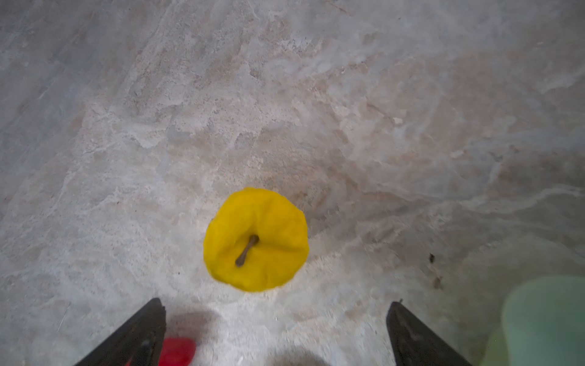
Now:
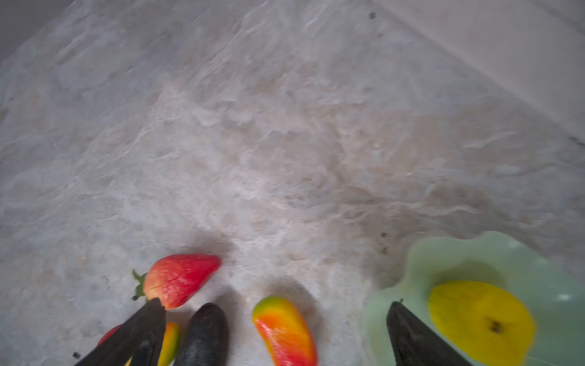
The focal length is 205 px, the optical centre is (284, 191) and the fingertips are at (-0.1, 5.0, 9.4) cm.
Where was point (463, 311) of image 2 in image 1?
out of view
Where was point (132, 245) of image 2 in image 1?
[79, 335]
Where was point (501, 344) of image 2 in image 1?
out of view
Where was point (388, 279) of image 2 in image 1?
[450, 328]
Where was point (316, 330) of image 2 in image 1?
out of view
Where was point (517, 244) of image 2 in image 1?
out of view
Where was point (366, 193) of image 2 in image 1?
[393, 198]
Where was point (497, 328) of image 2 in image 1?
out of view
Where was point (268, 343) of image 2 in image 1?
out of view
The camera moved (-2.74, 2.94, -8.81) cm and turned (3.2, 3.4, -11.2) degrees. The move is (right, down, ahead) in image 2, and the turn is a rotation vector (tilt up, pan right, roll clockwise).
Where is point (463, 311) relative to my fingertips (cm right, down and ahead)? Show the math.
Match in image 1: out of view, so can't triangulate
Depth ~ 18.3 cm
Right of the camera ~ 16.0 cm
Down from the camera ~ 10.0 cm
From the fingertips = (right, down, depth) - fingertips = (16.0, 10.0, 18.3) - (-0.1, 5.0, 9.4) = (16.1, 5.0, 8.9) cm
If I closed now, would that point be between the fingertips? no
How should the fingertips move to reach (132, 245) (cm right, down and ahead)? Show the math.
Match in image 1: (79, 335)
Lens distortion: small
Without the rotation = (79, 335) rotated by (-3.2, -3.4, 11.2) degrees = (16, 314)
Parallax in x = 16 - 132 = -116 px
Pixels from centre = 16 - 284 = -268 px
Depth = (focal length * move right - pixels from centre * move ahead) / parallax = (205 * (-2.74) - (-268) * (-8.81)) / (-116) = (-561.7 - 2361.08) / (-116) = -2922.78 / (-116) = 25.2 cm
Right of the camera ~ -18.7 cm
Down from the camera ~ 6.1 cm
From the fingertips = (right, down, depth) - fingertips = (-18.7, 6.1, 25.2) - (-0.1, 5.0, 9.4) = (-18.6, 1.1, 15.8) cm
If I closed now, would that point be between the fingertips? no
